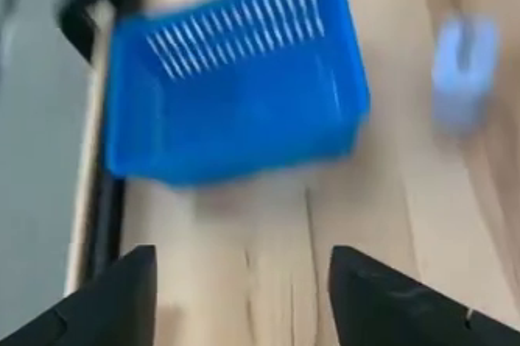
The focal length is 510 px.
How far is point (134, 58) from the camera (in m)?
0.35
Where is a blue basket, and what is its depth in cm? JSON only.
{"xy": [232, 72], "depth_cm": 36.0}
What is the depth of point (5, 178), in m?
1.66
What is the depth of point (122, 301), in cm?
7.7
